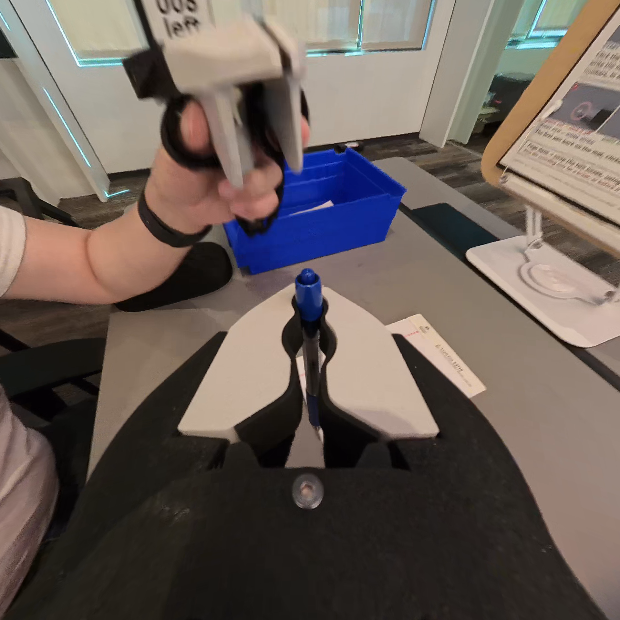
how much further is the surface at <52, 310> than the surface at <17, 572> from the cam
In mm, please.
1082

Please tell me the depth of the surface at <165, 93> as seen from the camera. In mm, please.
129

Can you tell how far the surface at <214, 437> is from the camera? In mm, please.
61

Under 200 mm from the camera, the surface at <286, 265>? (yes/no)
No.

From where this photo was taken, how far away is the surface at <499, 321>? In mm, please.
377

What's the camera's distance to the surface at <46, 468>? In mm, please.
333

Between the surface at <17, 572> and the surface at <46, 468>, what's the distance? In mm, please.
98

